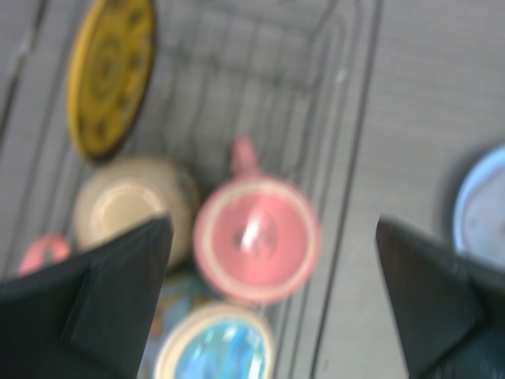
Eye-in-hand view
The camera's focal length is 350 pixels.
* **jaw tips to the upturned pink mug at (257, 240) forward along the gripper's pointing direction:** 0.041m
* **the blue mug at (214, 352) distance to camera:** 0.222m
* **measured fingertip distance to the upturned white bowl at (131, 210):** 0.165m
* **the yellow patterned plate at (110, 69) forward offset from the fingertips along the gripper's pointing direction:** 0.167m
